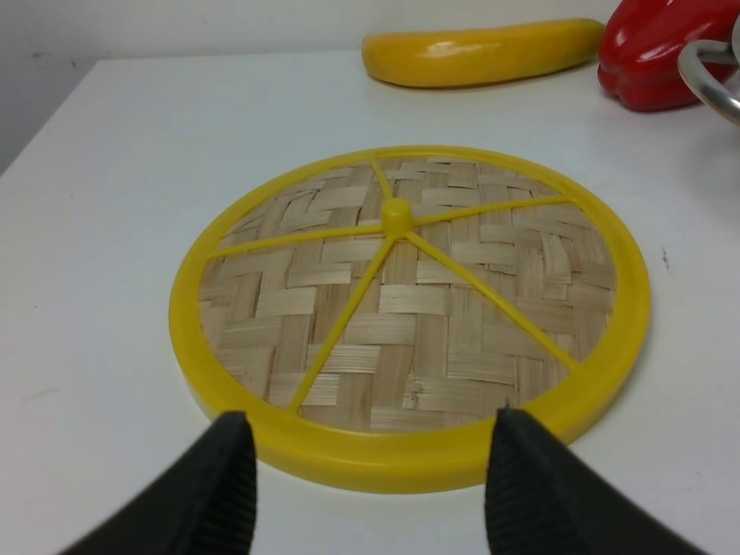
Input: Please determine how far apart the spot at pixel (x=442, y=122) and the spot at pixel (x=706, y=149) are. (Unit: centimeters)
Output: approx 15.5 centimeters
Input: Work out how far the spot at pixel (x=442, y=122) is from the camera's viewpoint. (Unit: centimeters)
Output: Maybe 44.6 centimeters.
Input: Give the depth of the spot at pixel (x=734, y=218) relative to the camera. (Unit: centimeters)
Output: Depth: 36.1 centimeters.
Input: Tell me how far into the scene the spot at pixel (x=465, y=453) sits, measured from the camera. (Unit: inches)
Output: Its depth is about 9.7 inches.
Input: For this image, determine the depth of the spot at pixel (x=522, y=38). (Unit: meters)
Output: The depth is 0.460 meters.
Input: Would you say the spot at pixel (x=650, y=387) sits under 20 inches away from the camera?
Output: Yes
